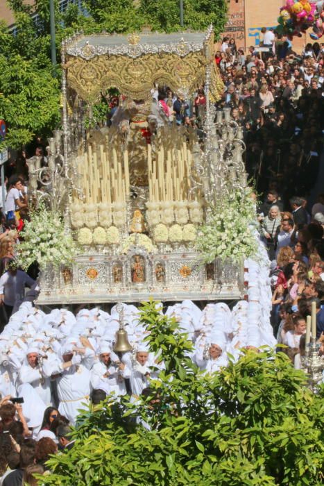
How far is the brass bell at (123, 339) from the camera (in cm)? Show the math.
Edge pixels: (122, 327), (122, 353)
Real size ≈ 32.3 cm
Apparent size = 353 - 327 = 26 px
Focal length ≈ 1350 px
Distance from the camera = focal length * real size / apparent size = 1350 * 32.3 / 26 = 1677.1 cm
